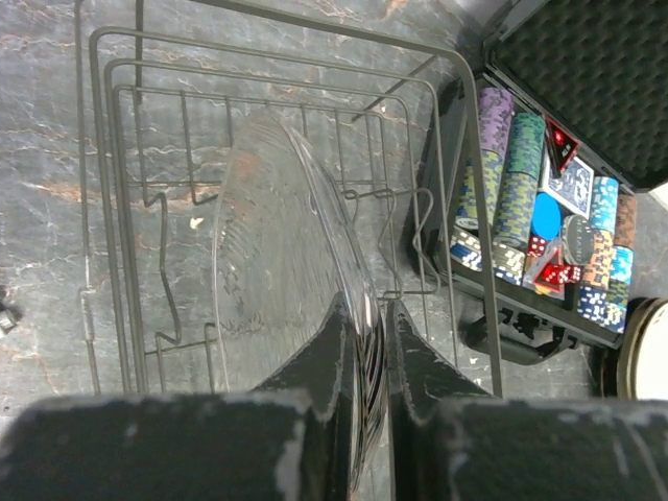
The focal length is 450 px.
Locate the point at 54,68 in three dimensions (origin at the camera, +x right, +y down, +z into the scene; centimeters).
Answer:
(-17.5, -11.5, 30.4)

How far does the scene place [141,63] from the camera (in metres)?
0.275

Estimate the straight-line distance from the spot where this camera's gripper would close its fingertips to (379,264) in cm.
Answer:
27.2

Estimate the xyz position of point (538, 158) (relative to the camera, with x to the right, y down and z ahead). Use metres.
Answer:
(0.205, -0.093, 0.433)

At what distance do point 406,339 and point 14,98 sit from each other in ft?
1.000

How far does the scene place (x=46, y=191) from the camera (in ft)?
0.982

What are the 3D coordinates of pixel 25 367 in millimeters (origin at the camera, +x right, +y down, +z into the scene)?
(-184, 70, 290)

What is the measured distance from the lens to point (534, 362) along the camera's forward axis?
1.630ft

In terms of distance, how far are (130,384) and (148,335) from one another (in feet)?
0.110

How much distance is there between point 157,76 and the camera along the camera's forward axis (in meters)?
0.334

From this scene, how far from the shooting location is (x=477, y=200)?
0.334 metres

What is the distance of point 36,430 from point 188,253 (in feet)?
1.028

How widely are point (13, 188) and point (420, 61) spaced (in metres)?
0.360

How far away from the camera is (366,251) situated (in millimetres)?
412

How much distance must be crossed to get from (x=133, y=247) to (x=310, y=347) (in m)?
0.257

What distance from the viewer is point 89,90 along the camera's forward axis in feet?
1.030

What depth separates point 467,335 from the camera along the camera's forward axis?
0.447 meters

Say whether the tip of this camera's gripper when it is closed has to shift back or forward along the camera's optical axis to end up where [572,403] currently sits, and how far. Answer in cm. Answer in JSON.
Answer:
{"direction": "back", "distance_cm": 11.6}

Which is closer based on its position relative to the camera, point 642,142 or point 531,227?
point 531,227

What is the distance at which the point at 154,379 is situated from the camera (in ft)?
1.064

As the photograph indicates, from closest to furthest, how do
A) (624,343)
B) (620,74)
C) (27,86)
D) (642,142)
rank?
(27,86)
(620,74)
(642,142)
(624,343)

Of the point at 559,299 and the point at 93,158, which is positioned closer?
the point at 93,158

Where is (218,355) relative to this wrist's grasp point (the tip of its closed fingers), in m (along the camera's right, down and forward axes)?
(-0.099, 0.059, 0.196)

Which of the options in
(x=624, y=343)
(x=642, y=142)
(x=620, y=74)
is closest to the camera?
(x=620, y=74)

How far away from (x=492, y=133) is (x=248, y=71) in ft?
0.718

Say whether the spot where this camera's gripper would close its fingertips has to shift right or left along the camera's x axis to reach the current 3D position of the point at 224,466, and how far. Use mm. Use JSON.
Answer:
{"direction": "left", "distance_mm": 22}

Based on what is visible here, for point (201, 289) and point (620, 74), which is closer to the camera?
point (201, 289)
